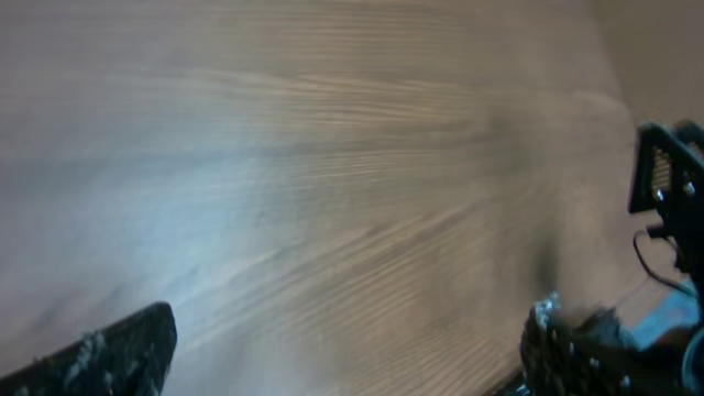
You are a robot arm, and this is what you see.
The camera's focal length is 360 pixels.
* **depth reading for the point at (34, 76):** 0.240m
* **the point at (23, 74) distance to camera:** 0.238m
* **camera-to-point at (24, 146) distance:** 0.228m
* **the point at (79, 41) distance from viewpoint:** 0.260m
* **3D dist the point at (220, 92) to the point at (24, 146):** 0.139m
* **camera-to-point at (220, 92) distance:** 0.308m
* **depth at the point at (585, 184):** 0.625m
